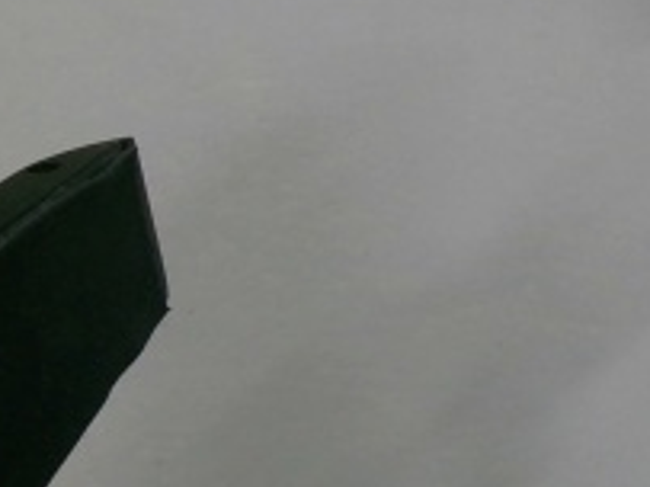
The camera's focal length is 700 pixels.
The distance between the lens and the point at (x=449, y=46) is 222 millimeters.
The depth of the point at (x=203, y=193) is 207 millimeters.
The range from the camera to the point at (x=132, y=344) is 90 millimeters.
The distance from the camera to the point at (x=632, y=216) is 187 millimeters.
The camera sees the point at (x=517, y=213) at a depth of 192 millimeters.
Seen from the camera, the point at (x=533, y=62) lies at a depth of 216 millimeters.
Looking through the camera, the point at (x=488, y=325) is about 178 millimeters away.
